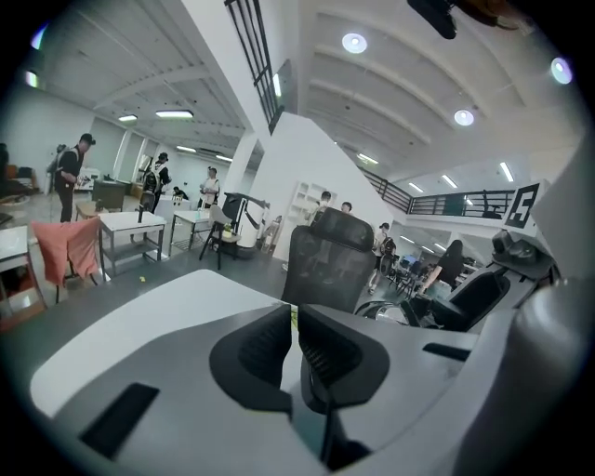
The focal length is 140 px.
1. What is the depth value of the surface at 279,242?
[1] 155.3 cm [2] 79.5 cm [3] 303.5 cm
3
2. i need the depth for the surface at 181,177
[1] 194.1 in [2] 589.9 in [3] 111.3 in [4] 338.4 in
1
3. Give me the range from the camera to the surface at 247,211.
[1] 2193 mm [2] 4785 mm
1
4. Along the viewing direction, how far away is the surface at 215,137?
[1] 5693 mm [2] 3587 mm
2
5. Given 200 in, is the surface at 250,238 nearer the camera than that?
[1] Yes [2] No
1
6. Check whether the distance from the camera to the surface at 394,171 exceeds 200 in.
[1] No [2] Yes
2
